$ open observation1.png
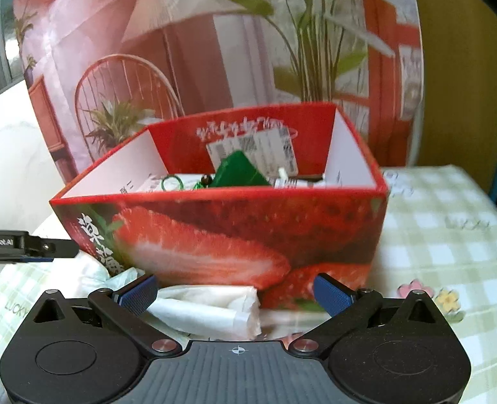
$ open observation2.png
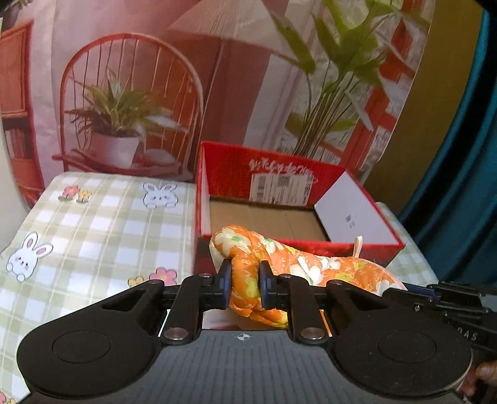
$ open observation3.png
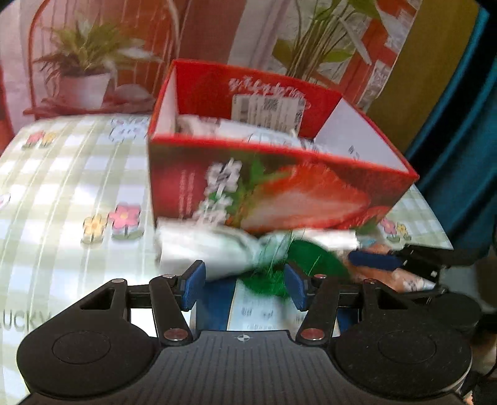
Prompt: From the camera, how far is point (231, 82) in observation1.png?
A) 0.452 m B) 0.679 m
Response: A

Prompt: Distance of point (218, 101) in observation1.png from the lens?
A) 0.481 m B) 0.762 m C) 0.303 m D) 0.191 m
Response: A

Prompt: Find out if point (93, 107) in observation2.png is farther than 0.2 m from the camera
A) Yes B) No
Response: A

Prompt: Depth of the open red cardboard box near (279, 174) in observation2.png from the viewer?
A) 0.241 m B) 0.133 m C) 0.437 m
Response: C

